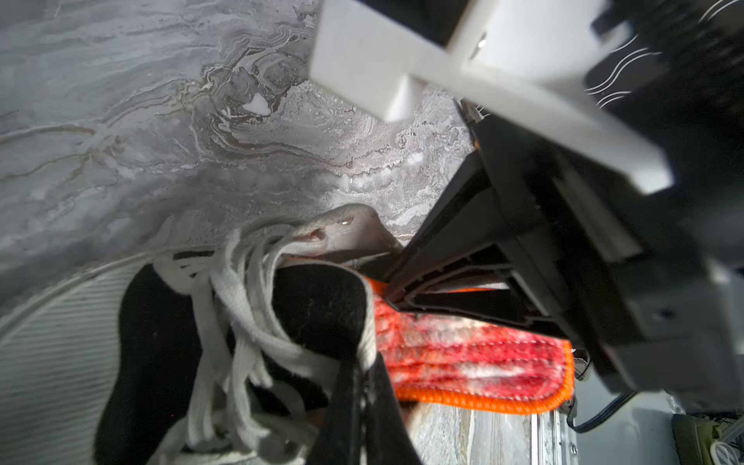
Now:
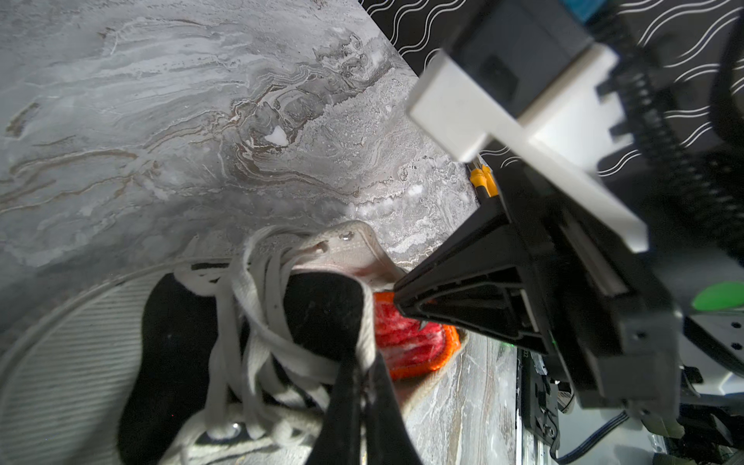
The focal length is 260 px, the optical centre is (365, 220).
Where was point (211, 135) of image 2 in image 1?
[180, 105]
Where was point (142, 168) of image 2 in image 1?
[102, 145]
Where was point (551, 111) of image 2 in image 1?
moved
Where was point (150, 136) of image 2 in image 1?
[109, 109]
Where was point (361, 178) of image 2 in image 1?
[354, 148]
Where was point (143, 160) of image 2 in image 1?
[102, 136]
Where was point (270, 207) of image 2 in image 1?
[253, 182]
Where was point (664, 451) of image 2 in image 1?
[683, 412]
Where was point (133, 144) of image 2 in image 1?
[89, 118]
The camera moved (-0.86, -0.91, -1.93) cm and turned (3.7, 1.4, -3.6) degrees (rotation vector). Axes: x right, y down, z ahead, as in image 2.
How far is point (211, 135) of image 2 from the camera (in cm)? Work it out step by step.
In image 1: (180, 105)
Lens distortion: small, but non-square pixels can throw off triangulation
Depth by eye ~ 19.9 cm
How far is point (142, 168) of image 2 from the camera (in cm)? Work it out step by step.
In image 1: (102, 145)
Lens distortion: small
Corrected for the turn = (102, 145) rotated by (-3.7, -1.4, 3.6) degrees = (99, 145)
Disparity in x = 99 - 142 = -43 px
Pixels from centre = 99 - 365 = -266 px
Depth = (focal length * move right - pixels from centre * move ahead) / disparity = (260 * (-0.86) - (-266) * (-1.93)) / (-43) = (-223.6 - 513.38) / (-43) = -736.98 / (-43) = 17.1 cm
